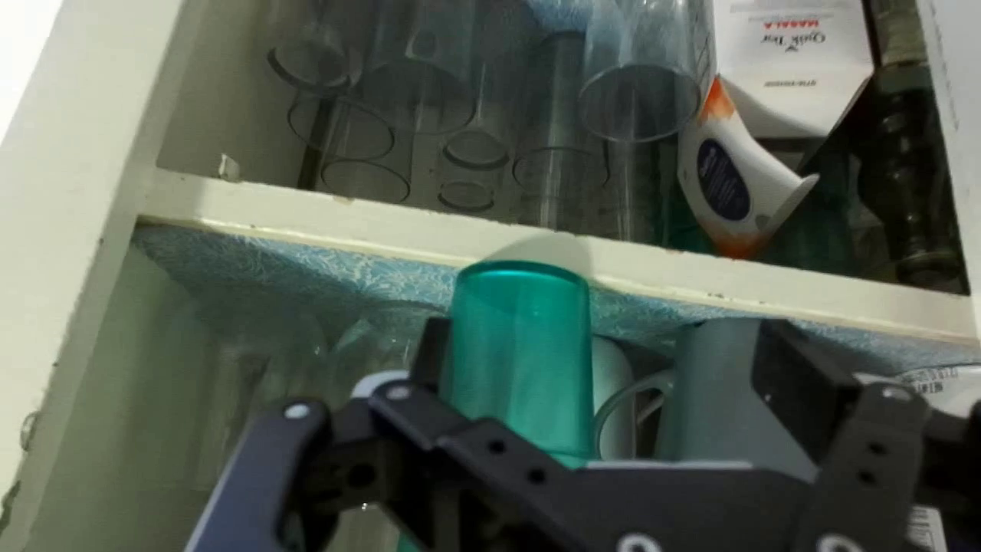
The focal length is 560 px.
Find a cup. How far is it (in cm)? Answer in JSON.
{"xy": [638, 96], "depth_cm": 41.4}
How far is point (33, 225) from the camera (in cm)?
21.0
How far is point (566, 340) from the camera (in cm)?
24.2
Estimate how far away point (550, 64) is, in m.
0.518
